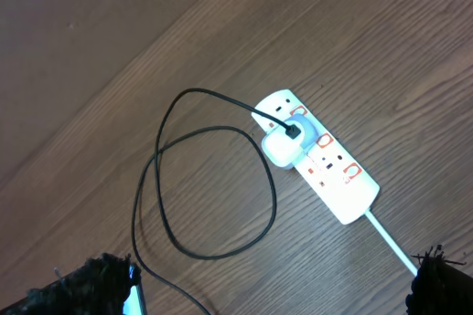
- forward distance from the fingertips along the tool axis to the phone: 0.242 m
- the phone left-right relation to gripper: left
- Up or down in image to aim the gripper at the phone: down
